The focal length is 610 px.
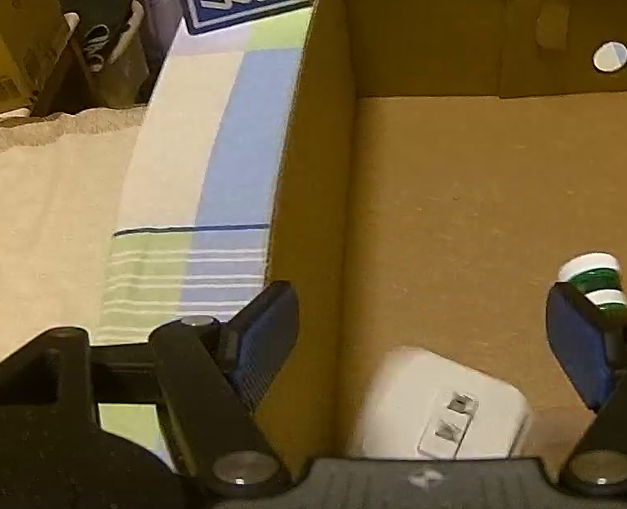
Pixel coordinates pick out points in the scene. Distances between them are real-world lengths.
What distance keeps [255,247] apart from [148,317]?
0.073 meters

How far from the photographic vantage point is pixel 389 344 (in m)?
0.296

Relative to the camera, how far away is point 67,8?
4.550 feet

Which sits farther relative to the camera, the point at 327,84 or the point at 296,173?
the point at 327,84

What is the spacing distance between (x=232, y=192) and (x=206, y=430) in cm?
30.3

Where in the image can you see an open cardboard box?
(310,134)

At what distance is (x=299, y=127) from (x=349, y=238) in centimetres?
12.4

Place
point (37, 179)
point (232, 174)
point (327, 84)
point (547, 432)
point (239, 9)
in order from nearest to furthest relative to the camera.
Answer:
point (547, 432) → point (327, 84) → point (232, 174) → point (239, 9) → point (37, 179)

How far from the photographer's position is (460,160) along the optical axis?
0.359 metres

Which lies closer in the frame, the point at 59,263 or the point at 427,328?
the point at 427,328

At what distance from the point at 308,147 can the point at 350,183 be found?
12.3cm

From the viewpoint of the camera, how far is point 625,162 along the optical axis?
13.30 inches

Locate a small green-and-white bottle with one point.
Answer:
[596, 281]

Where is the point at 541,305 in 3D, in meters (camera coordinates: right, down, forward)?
(0.114, 0.028, 0.295)

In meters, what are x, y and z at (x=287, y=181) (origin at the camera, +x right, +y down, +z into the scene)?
(-0.009, -0.024, 0.202)

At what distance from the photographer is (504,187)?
1.124 ft

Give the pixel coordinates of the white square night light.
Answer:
[441, 416]

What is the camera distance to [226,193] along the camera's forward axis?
372mm

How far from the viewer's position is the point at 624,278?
295 mm

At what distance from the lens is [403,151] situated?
37.0cm
